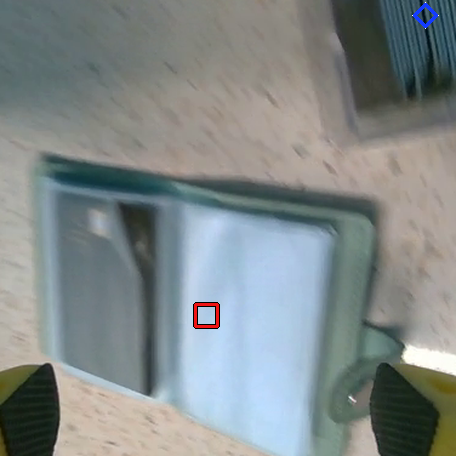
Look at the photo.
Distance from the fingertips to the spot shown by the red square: 93 mm.
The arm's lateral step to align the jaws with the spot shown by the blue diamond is 61 mm right.
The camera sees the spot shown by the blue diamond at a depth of 136 mm.
